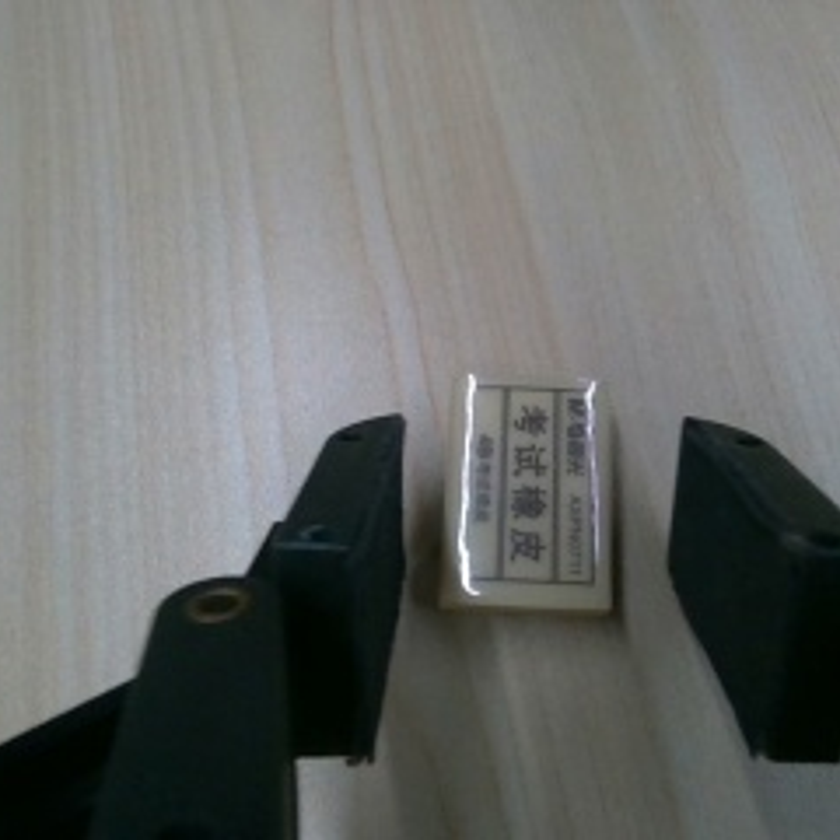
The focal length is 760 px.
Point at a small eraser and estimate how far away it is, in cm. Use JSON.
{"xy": [530, 428], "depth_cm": 10.5}
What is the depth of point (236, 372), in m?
0.124
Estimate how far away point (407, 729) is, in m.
0.105
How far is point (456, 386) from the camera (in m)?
0.109
